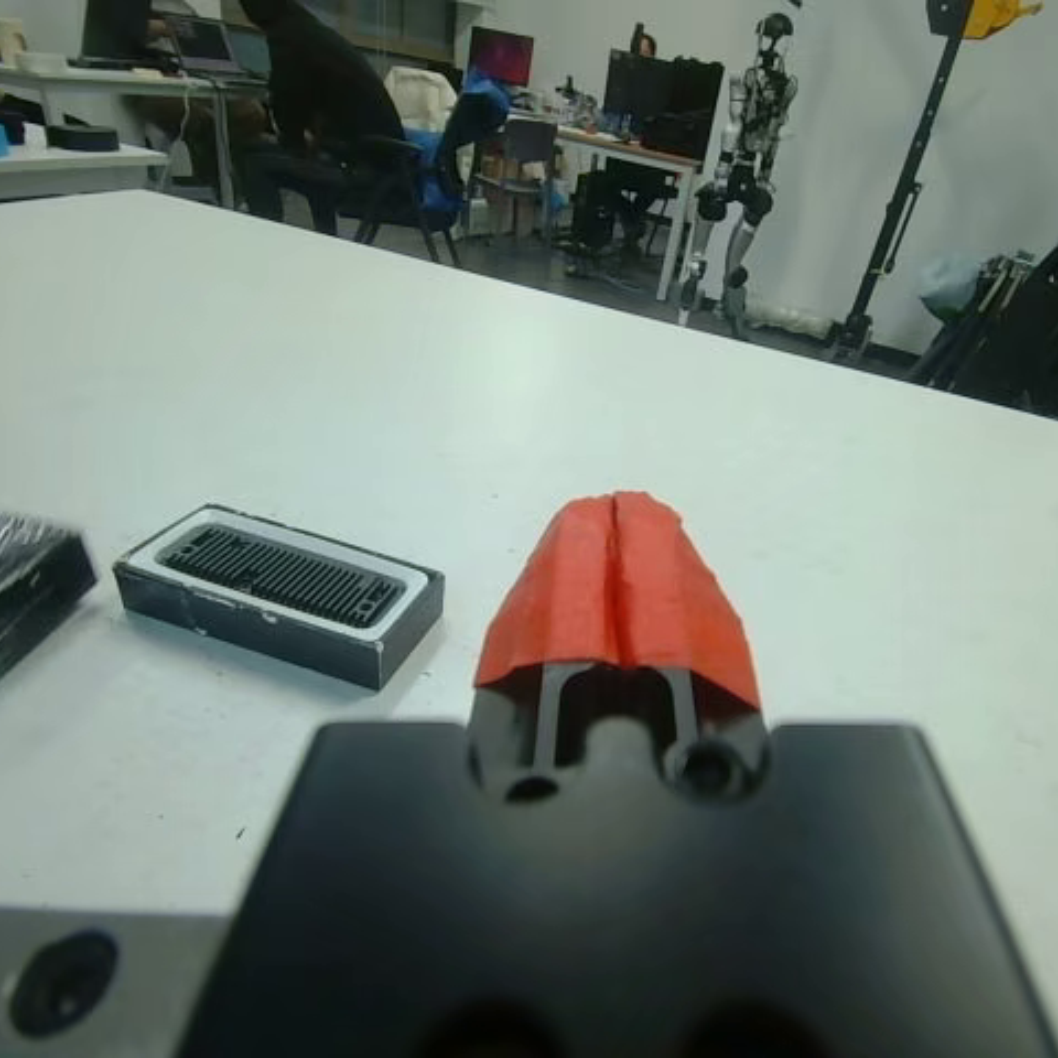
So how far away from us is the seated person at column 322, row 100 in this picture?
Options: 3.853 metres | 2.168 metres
2.168 metres
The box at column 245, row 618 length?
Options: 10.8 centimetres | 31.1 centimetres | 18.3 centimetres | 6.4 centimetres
10.8 centimetres
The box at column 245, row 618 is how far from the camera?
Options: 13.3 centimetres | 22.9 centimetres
22.9 centimetres
